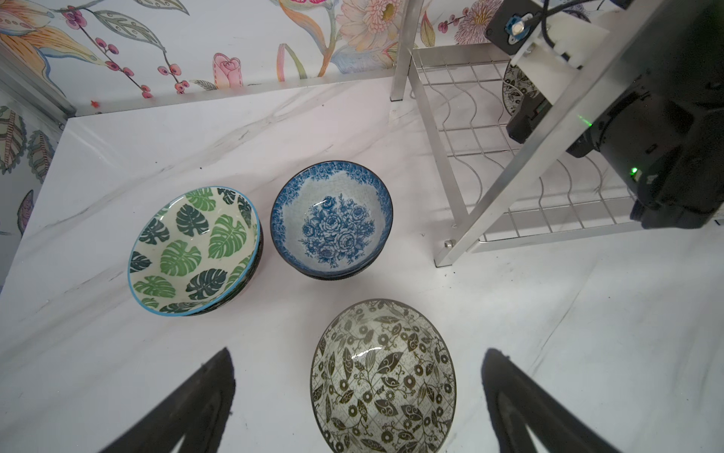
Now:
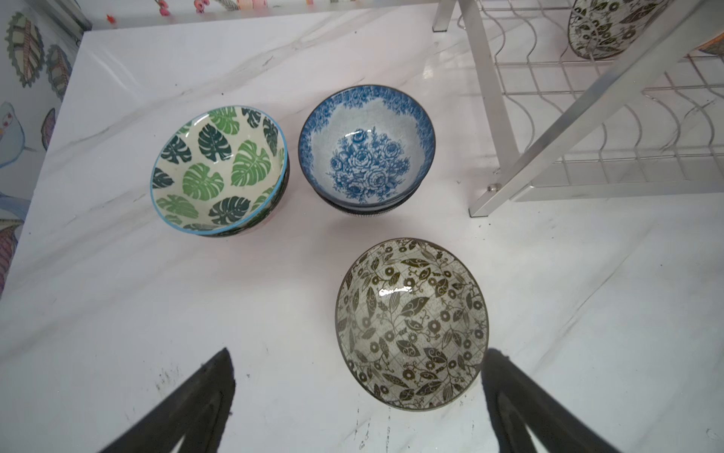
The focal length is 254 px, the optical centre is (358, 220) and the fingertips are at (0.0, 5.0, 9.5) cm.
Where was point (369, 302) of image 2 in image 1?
[346, 363]
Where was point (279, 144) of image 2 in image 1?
[252, 220]
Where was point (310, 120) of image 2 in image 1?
[281, 196]
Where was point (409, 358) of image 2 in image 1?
[388, 418]
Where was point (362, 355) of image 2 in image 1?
[340, 422]
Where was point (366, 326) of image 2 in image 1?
[344, 389]
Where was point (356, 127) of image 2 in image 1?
[325, 195]
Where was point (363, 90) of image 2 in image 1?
[328, 165]
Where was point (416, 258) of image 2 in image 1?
[386, 315]
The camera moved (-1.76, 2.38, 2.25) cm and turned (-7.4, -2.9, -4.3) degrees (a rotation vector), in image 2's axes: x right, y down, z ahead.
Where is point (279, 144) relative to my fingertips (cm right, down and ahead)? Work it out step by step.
Same point in image 1: (252, 220)
Lens distortion: small, but non-square pixels can throw off triangulation
Depth ≈ 22.9 cm
Right of the camera ≈ -7.2 cm
Down from the camera ≈ -6.4 cm
Offset = (right, down, depth) − fingertips = (-7.2, -6.4, 22.9) − (0.0, 5.0, 9.5) = (-7.2, -11.4, 13.4) cm
Is that point where the fingertips would close? no
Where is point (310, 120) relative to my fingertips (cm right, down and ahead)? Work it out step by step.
Same point in image 1: (281, 196)
Lens distortion: small, but non-square pixels can throw off triangulation
Depth ≈ 23.0 cm
Right of the camera ≈ -4.3 cm
Down from the camera ≈ -8.5 cm
Offset = (right, down, depth) − fingertips = (-4.3, -8.5, 23.0) − (0.0, 5.0, 9.5) = (-4.3, -13.5, 13.5) cm
Is that point where the fingertips would close? no
